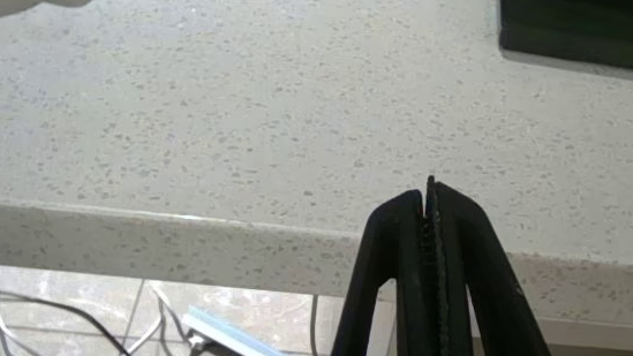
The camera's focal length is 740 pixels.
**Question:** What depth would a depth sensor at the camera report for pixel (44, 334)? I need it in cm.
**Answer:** 126

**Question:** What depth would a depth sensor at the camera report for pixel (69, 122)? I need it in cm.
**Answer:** 34

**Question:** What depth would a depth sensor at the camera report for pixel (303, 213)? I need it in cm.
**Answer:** 30

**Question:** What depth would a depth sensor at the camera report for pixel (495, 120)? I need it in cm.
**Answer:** 35

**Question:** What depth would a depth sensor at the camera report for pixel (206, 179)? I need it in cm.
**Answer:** 32

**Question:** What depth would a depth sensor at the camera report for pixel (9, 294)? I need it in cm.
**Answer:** 131

